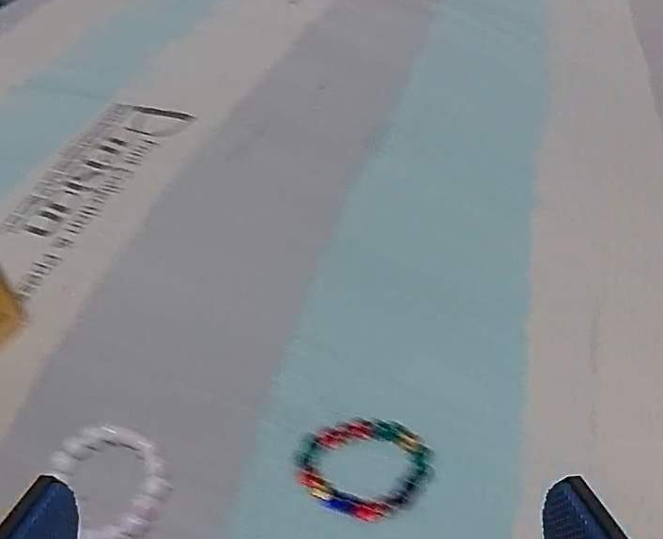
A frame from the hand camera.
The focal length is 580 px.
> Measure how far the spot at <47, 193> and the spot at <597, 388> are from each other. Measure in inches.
18
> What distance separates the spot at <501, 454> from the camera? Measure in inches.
12
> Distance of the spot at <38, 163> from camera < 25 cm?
no
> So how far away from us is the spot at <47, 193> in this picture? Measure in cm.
46
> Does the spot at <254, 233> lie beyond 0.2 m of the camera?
yes
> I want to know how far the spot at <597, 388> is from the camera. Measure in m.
0.33
